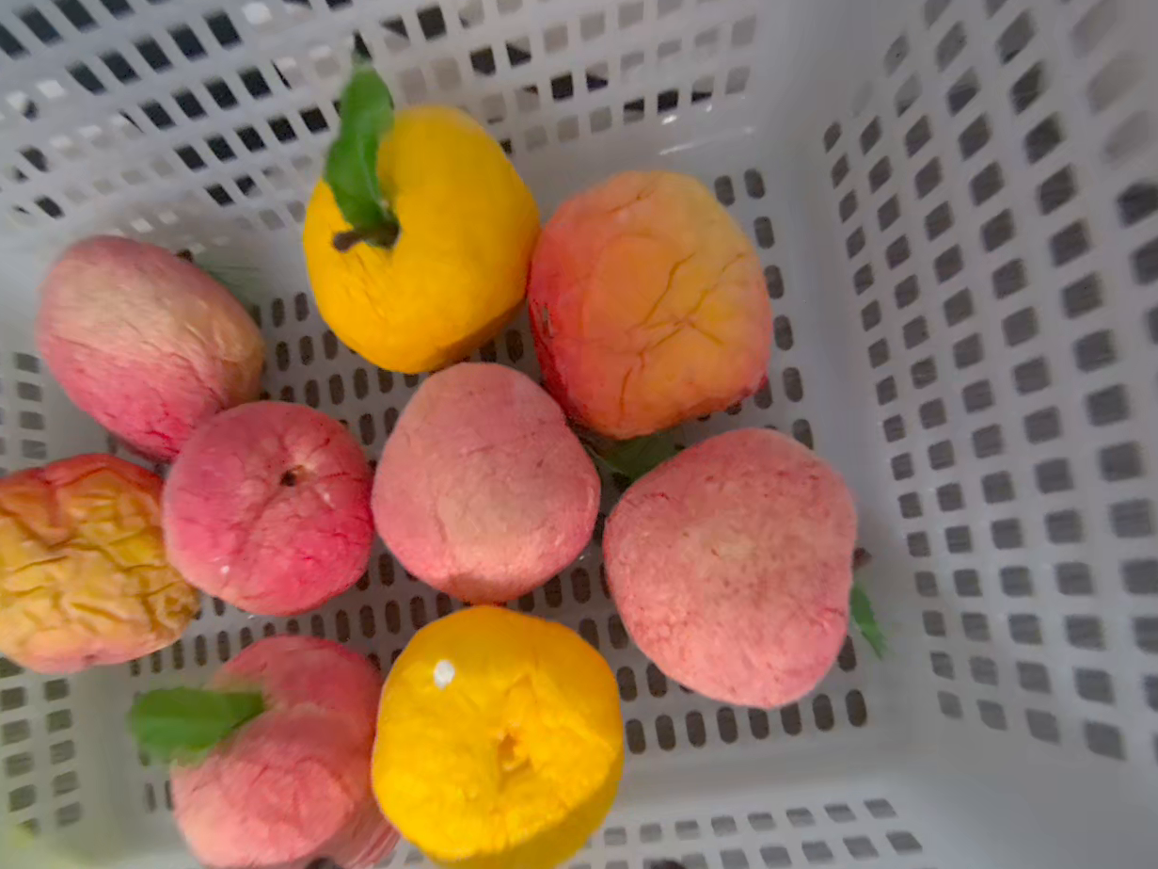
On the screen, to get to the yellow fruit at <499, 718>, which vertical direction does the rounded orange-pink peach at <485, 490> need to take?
down
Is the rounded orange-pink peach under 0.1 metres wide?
yes
